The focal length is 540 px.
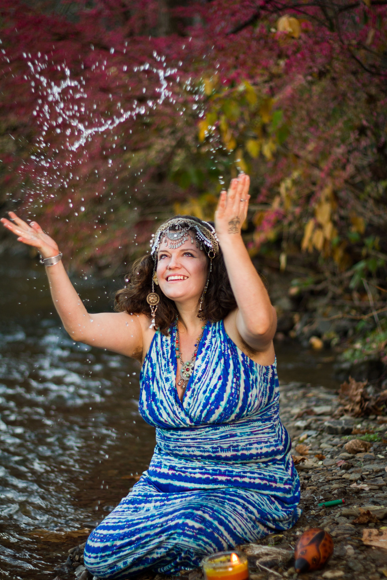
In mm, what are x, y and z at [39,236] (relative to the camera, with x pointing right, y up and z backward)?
(-791, 274, -2776)

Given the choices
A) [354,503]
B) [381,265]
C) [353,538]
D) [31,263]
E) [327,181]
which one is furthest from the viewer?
[31,263]

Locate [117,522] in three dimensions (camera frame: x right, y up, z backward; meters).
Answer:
(-0.36, -1.12, -2.58)

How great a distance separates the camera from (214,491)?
2617mm

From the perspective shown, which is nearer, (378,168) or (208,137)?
(378,168)

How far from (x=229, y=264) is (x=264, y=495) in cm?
117

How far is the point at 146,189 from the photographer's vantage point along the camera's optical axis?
968 cm

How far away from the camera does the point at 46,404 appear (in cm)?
588

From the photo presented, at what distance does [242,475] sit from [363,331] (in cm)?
469

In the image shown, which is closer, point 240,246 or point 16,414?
point 240,246

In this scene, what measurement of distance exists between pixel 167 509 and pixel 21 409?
359 cm

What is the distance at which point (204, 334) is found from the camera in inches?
113

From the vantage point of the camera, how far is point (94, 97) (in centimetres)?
726

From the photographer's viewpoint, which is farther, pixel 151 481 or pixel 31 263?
pixel 31 263

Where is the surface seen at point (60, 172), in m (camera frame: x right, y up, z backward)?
(-2.15, 1.91, -8.78)

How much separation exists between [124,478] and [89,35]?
5520 millimetres

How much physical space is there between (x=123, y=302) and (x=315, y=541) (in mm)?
1625

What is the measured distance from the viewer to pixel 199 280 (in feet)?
9.41

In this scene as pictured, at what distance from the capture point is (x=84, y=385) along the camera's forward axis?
660cm

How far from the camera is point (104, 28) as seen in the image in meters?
7.36

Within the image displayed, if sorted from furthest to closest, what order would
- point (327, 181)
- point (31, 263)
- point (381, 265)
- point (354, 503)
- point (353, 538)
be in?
point (31, 263)
point (381, 265)
point (327, 181)
point (354, 503)
point (353, 538)

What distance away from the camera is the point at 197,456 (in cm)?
271

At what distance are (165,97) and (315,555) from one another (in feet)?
19.5
